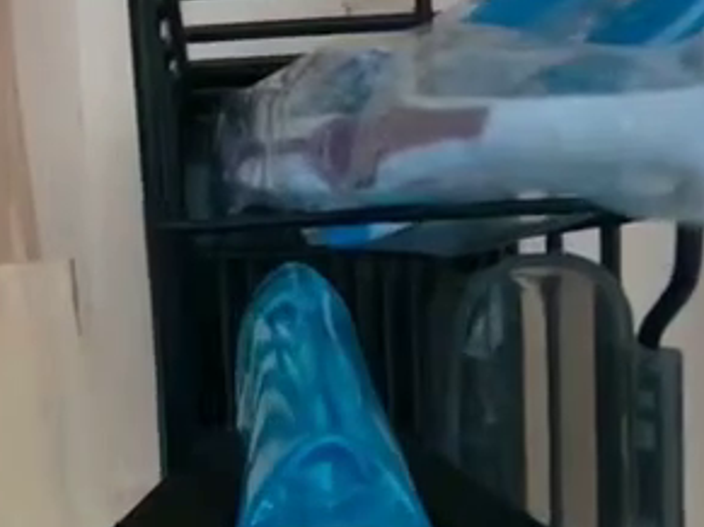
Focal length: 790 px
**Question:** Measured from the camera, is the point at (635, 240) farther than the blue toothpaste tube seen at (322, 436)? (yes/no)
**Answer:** Yes

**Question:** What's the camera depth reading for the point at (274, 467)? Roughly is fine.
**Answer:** Approximately 8 cm

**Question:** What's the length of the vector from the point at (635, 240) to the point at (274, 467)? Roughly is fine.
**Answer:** Approximately 15 cm

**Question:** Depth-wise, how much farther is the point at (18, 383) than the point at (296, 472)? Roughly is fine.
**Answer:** Approximately 12 cm

